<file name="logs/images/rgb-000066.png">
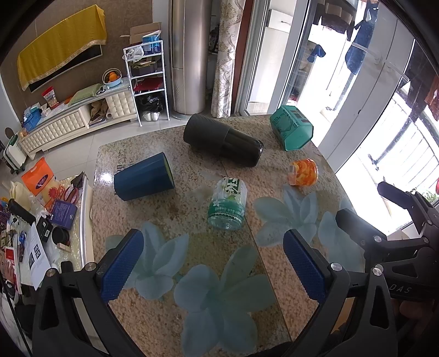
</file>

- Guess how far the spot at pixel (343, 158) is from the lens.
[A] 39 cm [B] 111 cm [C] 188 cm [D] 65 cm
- [D] 65 cm
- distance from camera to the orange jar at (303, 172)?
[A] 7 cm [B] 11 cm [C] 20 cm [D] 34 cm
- [D] 34 cm
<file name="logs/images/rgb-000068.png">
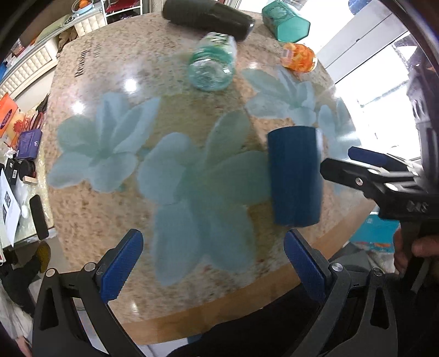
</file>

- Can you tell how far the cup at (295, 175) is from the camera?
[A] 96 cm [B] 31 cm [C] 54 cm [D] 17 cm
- [D] 17 cm
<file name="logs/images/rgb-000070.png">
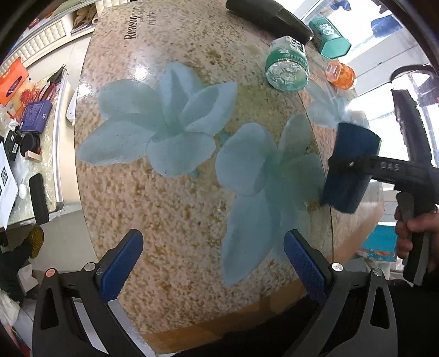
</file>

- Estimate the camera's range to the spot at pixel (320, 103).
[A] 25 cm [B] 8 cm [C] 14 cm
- [A] 25 cm
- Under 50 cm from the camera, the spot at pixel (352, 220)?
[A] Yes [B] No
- [A] Yes
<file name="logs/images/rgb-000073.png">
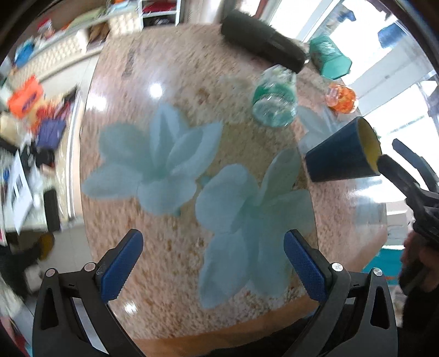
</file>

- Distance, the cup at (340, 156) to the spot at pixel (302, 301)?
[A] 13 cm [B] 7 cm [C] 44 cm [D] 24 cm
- [D] 24 cm
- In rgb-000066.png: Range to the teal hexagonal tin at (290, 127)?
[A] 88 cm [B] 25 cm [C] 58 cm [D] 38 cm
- [D] 38 cm
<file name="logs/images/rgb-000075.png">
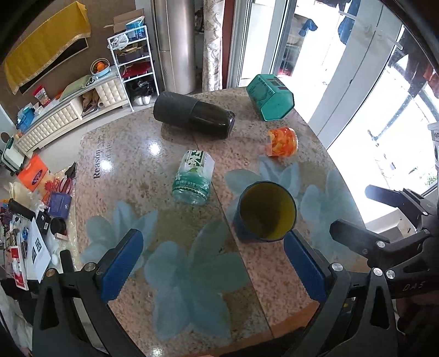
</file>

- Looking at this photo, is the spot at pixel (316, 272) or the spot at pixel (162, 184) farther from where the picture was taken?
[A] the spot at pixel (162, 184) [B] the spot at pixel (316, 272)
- [A] the spot at pixel (162, 184)
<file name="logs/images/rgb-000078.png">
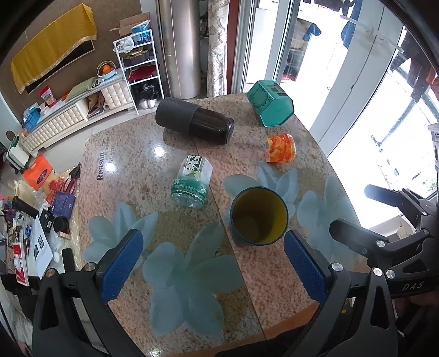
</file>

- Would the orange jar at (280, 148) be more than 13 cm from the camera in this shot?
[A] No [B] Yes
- [B] Yes
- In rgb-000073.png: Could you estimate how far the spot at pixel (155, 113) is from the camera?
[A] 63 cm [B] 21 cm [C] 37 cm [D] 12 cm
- [B] 21 cm
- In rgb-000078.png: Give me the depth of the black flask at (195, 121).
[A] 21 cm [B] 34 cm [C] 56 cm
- [B] 34 cm
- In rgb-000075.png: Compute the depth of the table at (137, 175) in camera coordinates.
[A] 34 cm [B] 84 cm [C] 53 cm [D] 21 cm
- [A] 34 cm
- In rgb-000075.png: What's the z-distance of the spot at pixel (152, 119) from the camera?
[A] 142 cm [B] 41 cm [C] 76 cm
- [B] 41 cm
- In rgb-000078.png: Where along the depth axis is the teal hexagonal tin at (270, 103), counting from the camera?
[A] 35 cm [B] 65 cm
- [A] 35 cm
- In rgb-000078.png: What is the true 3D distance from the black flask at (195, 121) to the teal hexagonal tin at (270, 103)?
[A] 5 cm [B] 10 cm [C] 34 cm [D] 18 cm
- [D] 18 cm
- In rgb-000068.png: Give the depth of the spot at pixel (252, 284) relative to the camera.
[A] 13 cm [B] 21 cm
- [B] 21 cm
